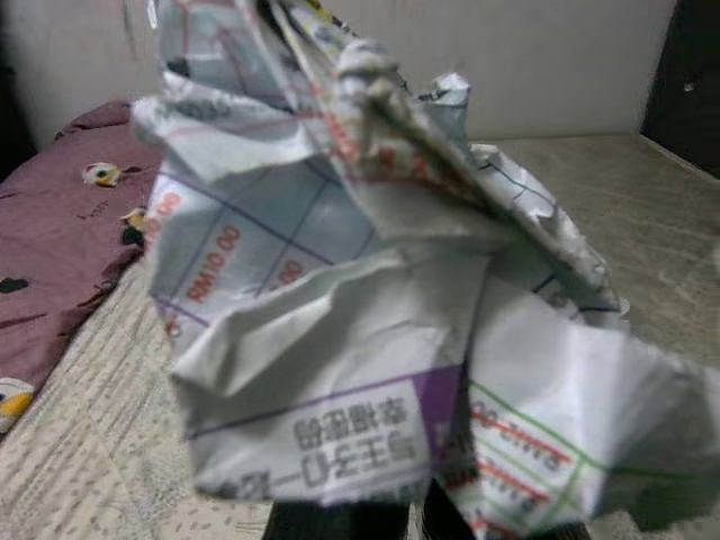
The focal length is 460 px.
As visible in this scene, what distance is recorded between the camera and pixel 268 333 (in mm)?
64

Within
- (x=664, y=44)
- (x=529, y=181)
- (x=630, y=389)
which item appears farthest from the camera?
(x=664, y=44)

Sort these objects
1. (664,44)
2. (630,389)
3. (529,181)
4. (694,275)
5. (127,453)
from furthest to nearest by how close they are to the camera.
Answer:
(664,44) > (694,275) > (127,453) > (529,181) > (630,389)

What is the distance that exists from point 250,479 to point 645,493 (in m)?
0.053

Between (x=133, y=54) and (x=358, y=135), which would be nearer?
(x=358, y=135)

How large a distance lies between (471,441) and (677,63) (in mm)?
1395

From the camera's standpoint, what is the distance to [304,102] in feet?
0.222

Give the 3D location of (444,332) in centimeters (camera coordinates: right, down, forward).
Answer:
(1.2, 0.9, 6.4)

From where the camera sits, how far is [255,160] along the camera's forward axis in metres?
0.066

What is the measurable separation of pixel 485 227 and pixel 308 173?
0.028 m

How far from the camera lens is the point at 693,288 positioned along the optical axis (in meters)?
0.700

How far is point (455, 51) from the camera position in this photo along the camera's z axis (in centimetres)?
120.7

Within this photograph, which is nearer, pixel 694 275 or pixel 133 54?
pixel 694 275

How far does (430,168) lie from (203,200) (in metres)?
0.034

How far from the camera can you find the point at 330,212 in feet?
0.224

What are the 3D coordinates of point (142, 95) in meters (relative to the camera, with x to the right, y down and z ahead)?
(-0.614, -0.492, 1.275)

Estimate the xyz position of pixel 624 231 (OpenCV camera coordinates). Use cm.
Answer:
(49.8, -7.2, 85.0)

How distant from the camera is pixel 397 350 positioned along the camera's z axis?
6.3 cm

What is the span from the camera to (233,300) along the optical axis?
0.221 ft

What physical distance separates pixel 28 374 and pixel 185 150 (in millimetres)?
685

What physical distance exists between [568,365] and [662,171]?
1226 millimetres

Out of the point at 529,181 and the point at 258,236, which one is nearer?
the point at 258,236

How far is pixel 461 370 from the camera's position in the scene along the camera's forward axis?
6.4 centimetres
